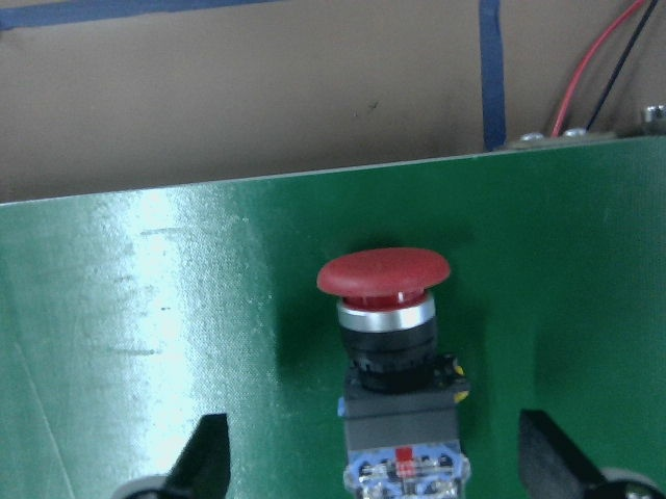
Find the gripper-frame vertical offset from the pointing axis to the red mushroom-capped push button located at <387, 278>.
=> up: 5.0 cm
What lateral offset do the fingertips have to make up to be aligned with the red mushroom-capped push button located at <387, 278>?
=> right: 0.4 cm
